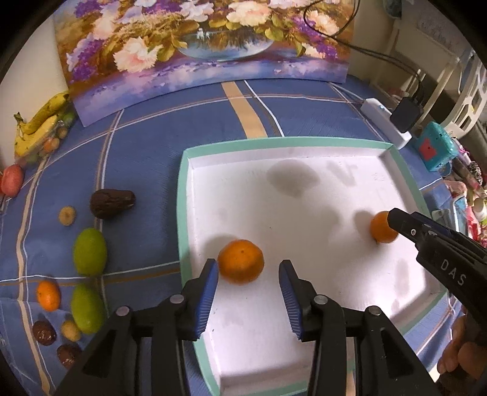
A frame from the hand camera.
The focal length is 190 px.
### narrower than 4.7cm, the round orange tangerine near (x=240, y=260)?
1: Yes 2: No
1

